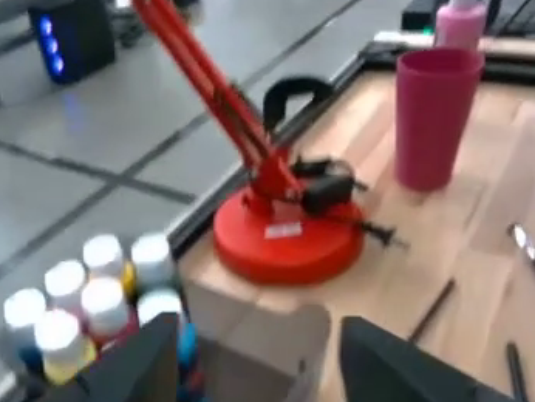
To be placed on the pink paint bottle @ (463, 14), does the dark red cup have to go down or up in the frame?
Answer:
up
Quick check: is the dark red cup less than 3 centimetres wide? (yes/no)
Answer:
No
